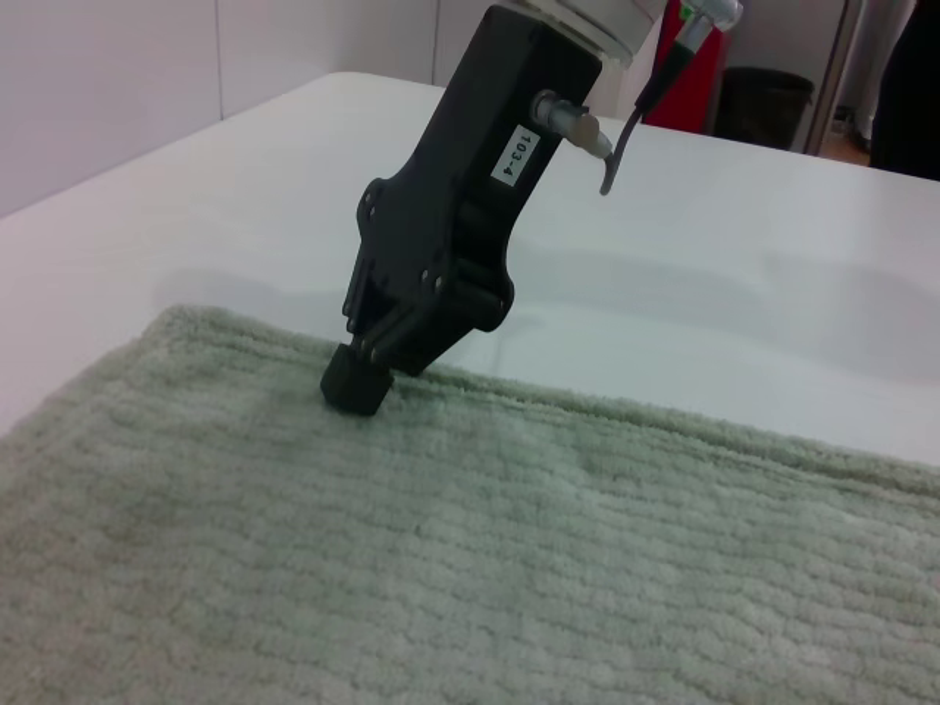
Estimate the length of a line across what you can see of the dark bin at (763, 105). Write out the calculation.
Real size ≈ 23.9 cm
Edge pixels: (718, 98), (803, 114)
Size in the image = √((803 - 718)² + (114 - 98)²) = 86 px
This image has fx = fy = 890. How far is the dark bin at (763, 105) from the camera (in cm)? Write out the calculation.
Distance from the camera = focal length · real size / size in the image = 890 · 23.9 / 86 = 247.3 cm
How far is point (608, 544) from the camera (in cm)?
27.0
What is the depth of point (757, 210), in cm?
53.8
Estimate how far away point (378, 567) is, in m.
0.254
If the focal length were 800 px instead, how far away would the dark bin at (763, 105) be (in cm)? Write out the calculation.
Distance from the camera = focal length · real size / size in the image = 800 · 23.9 / 86 = 222.3 cm
